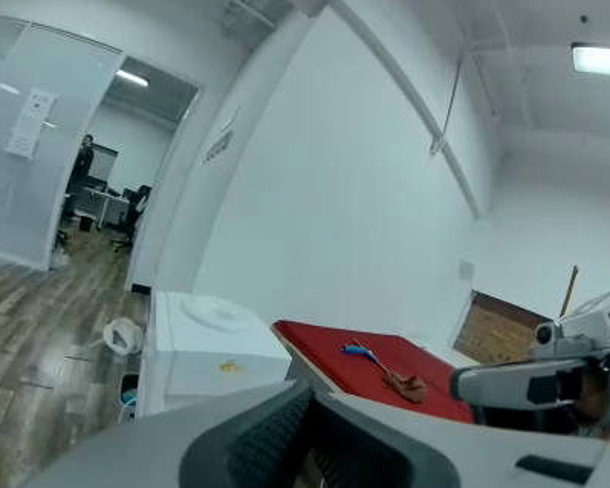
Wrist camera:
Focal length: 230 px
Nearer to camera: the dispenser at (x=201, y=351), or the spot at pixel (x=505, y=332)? dispenser at (x=201, y=351)
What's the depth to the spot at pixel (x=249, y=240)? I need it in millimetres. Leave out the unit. 846
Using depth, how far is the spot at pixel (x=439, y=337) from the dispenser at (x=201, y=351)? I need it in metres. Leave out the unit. 2.442
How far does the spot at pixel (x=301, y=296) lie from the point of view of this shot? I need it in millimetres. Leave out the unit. 1026
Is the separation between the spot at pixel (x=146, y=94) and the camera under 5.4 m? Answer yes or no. yes
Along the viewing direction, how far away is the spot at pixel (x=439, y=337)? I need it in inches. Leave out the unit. 80.9
